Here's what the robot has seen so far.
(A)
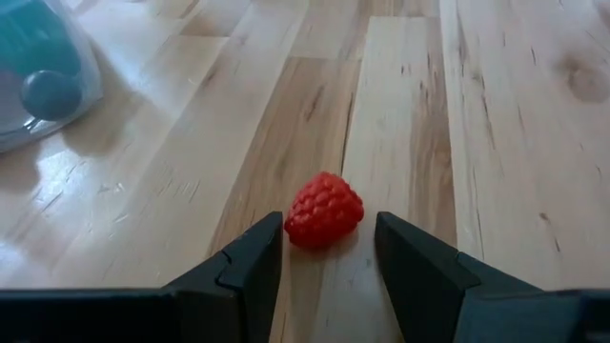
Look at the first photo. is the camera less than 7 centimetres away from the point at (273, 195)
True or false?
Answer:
False
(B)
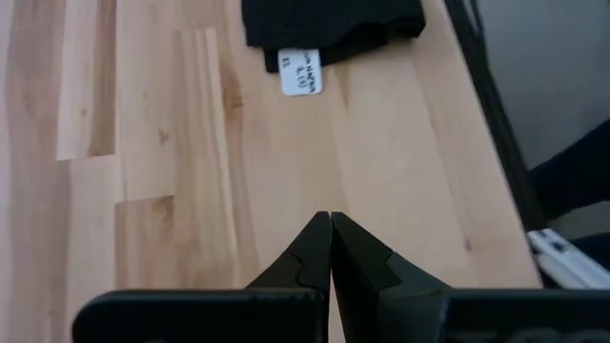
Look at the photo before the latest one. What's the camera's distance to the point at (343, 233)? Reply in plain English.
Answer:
About 10.8 centimetres from the camera.
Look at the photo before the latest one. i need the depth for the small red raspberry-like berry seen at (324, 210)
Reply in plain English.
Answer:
It's roughly 10.5 centimetres from the lens.
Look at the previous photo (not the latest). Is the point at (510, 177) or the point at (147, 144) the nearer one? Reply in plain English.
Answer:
Should be the point at (510, 177).
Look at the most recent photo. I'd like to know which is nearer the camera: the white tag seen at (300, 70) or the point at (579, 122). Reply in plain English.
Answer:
It's the white tag seen at (300, 70).
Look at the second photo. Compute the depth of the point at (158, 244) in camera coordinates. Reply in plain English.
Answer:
22.5 centimetres from the camera.
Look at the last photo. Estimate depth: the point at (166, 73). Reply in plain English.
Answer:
Estimated at 26.6 centimetres.
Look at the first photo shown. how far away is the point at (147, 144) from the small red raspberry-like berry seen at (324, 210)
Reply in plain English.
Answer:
~10.0 centimetres
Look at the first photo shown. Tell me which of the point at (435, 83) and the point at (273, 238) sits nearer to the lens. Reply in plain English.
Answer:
The closer one is the point at (273, 238).
